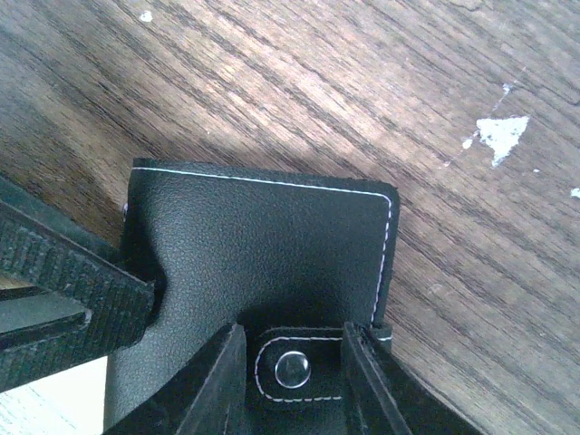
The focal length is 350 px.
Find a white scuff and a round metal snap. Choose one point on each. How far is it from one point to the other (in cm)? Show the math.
White scuff: at (500, 135), depth ≈ 11.4 cm
Round metal snap: at (293, 366), depth ≈ 9.3 cm
Difference in the image plane ≈ 9.4 cm
Depth difference = 11.4 - 9.3 = 2.1 cm
Distance = √(difference in the image plane² + depth difference²) = √(9.4² + 2.1²) = 9.6 cm
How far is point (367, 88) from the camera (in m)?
0.115
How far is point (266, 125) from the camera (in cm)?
11.5
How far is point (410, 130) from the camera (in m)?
0.114
